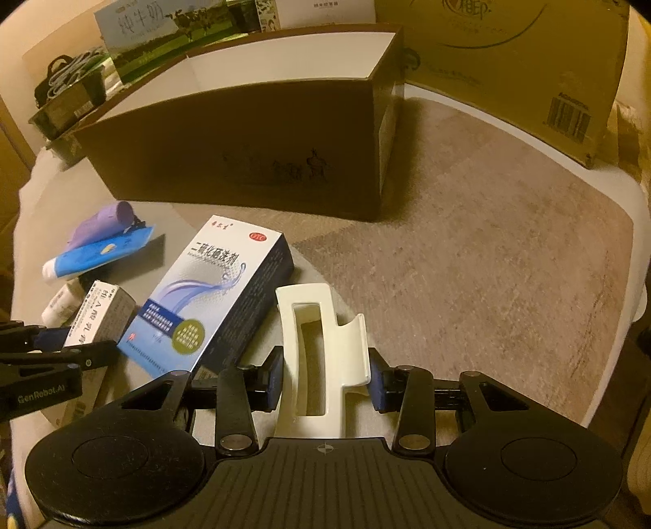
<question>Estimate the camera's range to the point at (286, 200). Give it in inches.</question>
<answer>9.8 inches</answer>
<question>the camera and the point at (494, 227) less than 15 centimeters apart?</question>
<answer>no</answer>
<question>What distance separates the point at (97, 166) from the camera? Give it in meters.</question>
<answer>0.271 meters</answer>
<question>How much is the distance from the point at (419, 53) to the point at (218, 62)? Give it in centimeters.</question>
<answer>30.5 centimeters</answer>
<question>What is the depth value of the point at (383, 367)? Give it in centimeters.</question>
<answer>11.0 centimeters</answer>
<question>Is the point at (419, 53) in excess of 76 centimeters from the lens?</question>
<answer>no</answer>
